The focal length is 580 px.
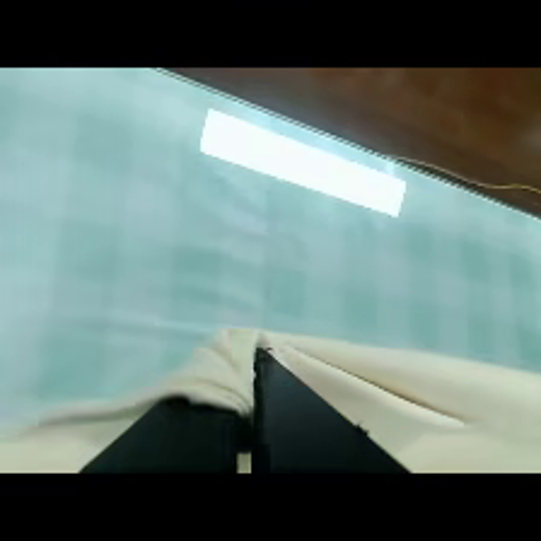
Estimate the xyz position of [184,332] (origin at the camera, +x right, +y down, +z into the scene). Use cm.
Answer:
(-4.7, 3.6, 40.3)

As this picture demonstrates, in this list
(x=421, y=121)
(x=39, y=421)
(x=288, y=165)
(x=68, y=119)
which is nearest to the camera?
(x=39, y=421)

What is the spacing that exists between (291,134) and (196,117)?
9.1 centimetres

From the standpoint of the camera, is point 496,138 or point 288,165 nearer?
point 288,165

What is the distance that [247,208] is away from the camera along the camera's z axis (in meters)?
0.460

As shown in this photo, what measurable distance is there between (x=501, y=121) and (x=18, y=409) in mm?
534

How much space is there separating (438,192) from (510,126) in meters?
0.110

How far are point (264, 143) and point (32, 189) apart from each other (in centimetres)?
19.7

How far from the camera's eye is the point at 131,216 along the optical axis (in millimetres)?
406

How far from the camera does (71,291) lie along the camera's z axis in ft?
1.217

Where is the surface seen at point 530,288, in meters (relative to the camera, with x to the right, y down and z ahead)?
(0.300, 0.009, 0.626)

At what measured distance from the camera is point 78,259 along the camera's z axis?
0.379 m

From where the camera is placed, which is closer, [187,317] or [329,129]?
[187,317]

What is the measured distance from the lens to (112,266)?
390mm

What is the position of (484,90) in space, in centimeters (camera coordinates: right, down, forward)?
(23.3, -19.0, 58.2)

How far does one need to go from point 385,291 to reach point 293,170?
134 millimetres

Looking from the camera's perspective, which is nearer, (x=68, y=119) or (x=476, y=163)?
(x=68, y=119)

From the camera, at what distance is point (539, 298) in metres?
0.630

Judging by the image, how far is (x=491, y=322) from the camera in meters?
0.579

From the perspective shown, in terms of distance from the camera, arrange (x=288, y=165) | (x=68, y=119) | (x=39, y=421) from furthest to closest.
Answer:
(x=288, y=165) > (x=68, y=119) > (x=39, y=421)

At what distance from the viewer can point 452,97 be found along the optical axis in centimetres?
58.1

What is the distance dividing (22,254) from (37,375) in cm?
7.6

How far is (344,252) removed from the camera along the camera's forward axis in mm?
501
